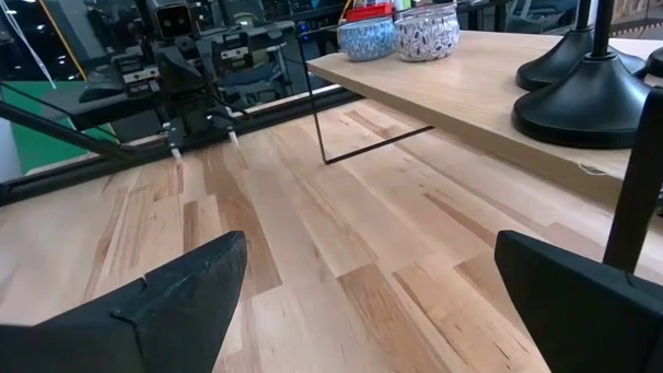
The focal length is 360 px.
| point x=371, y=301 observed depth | 29 cm. |
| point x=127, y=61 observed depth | 47 cm. |
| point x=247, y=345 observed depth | 27 cm. |
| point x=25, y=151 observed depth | 226 cm. |
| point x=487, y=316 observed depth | 25 cm. |
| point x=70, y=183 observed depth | 65 cm. |
